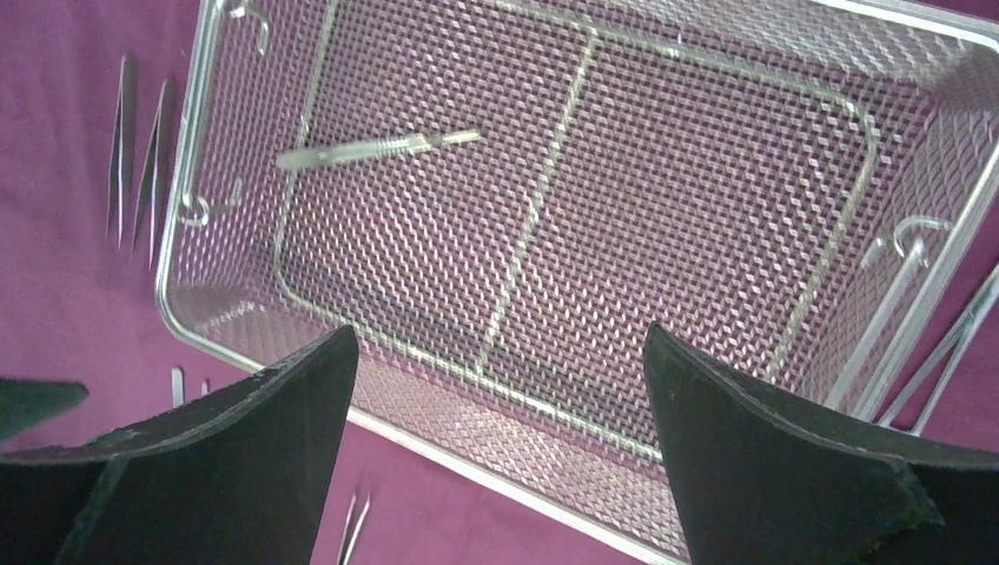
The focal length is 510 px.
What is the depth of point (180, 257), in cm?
28.6
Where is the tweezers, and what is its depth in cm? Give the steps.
Pixel: (119, 179)
Opposite edges: (116, 225), (130, 59)
Size in the image = √((130 - 116)² + (225 - 59)²) = 167 px
True size ≈ 11.7 cm
Distance = focal length · true size / size in the image = 510 · 11.7 / 167 = 35.7 cm
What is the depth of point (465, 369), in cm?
31.7
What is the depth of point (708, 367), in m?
0.110
